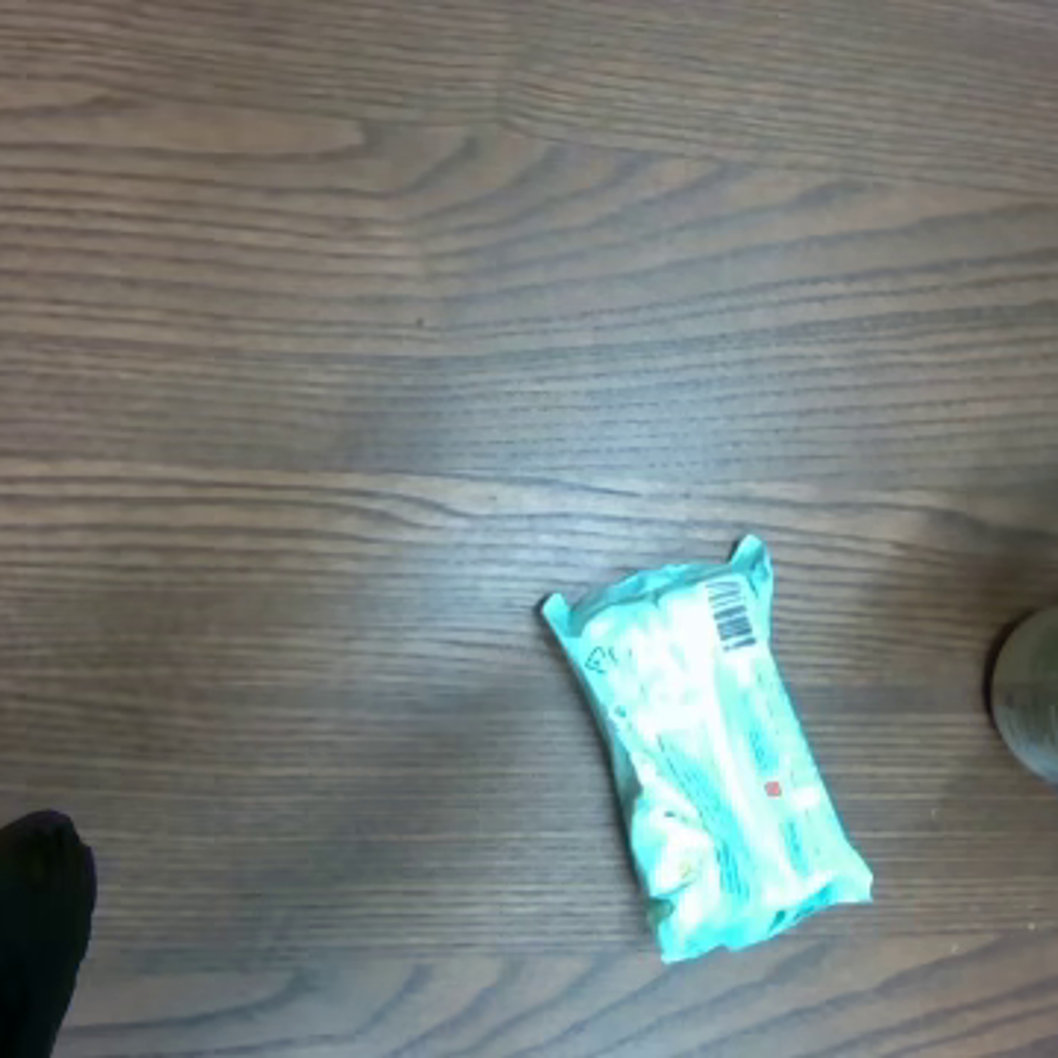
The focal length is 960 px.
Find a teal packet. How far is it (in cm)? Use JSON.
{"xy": [745, 853], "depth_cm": 30.9}
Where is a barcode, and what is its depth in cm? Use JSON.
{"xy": [724, 589], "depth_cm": 32.0}
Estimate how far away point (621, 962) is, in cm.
32.8
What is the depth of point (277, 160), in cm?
32.3
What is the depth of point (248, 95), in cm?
32.2
